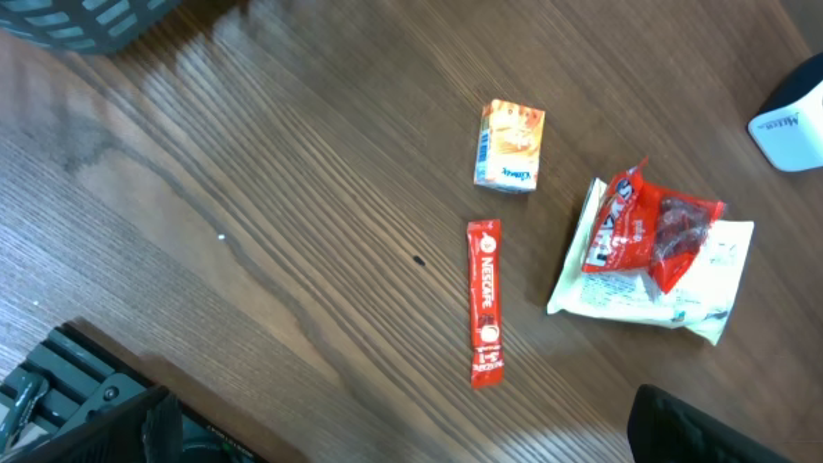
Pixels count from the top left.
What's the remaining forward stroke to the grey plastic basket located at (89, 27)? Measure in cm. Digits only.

23

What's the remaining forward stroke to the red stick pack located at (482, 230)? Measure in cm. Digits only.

31

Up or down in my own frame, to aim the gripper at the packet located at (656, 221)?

down

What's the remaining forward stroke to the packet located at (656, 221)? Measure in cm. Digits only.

30

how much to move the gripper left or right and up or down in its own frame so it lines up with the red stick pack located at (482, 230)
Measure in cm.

7 right / 9 down

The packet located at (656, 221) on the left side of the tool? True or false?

False.

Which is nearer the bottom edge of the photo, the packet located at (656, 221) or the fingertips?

The fingertips.

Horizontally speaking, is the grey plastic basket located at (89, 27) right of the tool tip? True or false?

False.

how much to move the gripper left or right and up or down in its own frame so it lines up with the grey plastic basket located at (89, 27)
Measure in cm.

19 left / 8 up

